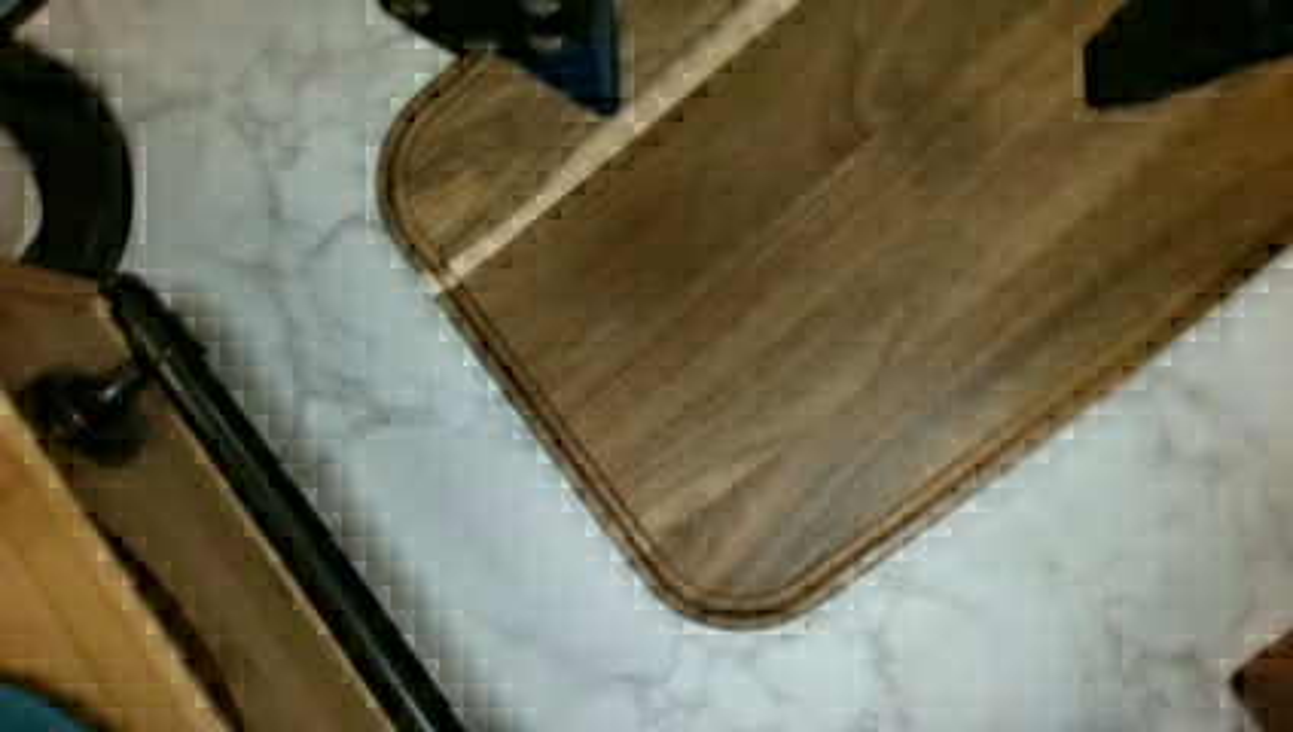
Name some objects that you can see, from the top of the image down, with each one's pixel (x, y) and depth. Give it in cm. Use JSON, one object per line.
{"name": "black curved handle", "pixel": [77, 154], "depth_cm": 50.0}
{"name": "wooden cutting board", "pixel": [830, 269], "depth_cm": 43.4}

